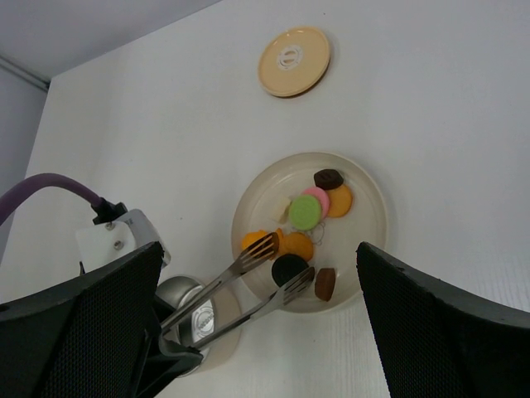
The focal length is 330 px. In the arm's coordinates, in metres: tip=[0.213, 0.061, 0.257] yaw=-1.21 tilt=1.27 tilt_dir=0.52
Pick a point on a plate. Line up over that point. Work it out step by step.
Plate: at (295, 60)
Where the gripper would land: (362, 290)
Offset right in the image: about -0.063 m
Offset up in the image: about 0.338 m
Image right, in the arm's axes = (cos(yaw), sin(yaw)) = (cos(-1.21), sin(-1.21)) = (0.353, -0.936)
Image up, in the arm's axes = (-sin(yaw), cos(yaw)) = (0.936, 0.353)
Move = offset right * image right + offset up * image up = -0.063 * (0.353, -0.936) + 0.338 * (0.936, 0.353) = (0.294, 0.178) m
New position = tip + move = (0.213, 0.061) + (0.294, 0.178) = (0.507, 0.239) m
Length of the move = sqrt(0.294^2 + 0.178^2) = 0.344 m
Lined up to begin with (within 0.02 m)? 0.344 >= 0.02, so no
